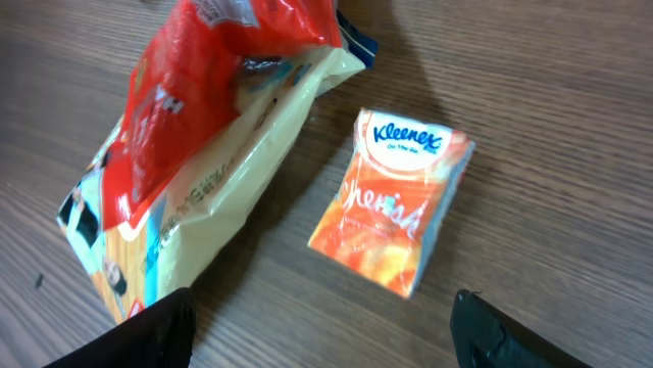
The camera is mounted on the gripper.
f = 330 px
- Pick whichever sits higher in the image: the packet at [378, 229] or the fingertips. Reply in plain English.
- The packet at [378, 229] is higher in the image.
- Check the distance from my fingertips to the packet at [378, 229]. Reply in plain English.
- Right now, the packet at [378, 229] is 5.4cm from the gripper tips.
